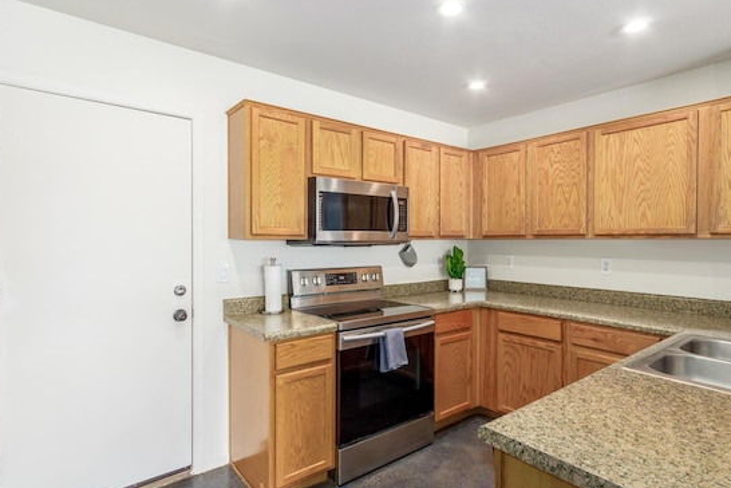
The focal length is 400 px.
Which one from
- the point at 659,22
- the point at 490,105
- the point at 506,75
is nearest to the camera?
the point at 659,22

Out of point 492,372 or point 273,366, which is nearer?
point 273,366

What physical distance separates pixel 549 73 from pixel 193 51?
2.24 meters

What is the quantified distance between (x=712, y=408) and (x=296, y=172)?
2.19 metres

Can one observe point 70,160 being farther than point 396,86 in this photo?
No

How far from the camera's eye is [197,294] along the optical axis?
2442 millimetres

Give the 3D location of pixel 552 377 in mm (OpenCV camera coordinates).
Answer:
(1269, 903, 2654)

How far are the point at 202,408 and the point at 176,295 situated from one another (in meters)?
0.70

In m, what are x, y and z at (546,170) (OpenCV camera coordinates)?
(1.39, -0.56, 3.00)

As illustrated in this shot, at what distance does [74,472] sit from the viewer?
6.93 ft

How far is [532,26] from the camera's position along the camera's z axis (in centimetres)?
203

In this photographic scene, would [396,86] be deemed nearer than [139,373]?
No

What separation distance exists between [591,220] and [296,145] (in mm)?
2074

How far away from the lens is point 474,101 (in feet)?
10.4

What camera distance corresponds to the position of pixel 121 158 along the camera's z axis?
222 centimetres

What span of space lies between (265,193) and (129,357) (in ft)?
3.77

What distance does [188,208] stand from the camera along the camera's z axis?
241 cm

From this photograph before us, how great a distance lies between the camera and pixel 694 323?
223cm

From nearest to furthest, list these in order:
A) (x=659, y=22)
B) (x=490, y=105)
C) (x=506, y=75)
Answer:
(x=659, y=22) < (x=506, y=75) < (x=490, y=105)

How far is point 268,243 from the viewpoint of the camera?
2.71 m

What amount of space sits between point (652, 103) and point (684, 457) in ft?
8.69

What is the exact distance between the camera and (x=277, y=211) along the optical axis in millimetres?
2422

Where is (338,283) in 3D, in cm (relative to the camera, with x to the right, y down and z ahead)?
(-19, 29, 292)
